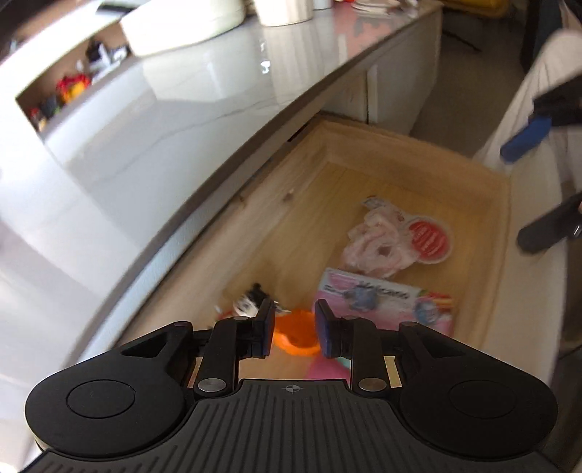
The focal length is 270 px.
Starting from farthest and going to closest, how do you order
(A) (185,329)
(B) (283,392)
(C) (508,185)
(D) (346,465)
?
(C) (508,185) > (A) (185,329) > (B) (283,392) > (D) (346,465)

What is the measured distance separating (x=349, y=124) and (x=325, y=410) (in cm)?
27.4

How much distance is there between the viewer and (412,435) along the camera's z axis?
0.042 m

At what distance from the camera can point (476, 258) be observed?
0.695ft

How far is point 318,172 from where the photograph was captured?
0.312m

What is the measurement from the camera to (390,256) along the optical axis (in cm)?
21.6

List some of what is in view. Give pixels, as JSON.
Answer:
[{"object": "orange cup", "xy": [297, 336]}]

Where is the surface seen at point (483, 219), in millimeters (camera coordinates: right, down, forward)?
(201, -20, 230)

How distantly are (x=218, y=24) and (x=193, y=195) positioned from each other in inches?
13.58

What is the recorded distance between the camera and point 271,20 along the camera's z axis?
25.5cm

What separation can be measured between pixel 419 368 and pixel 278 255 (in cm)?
20.6

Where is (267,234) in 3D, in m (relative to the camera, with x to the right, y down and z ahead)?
(-0.024, -0.004, 0.277)

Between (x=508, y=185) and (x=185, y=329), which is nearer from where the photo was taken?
(x=185, y=329)

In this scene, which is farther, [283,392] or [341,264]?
[341,264]

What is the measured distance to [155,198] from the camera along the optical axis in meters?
0.101

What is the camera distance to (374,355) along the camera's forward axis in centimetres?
7.4

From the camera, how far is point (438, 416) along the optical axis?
0.045m
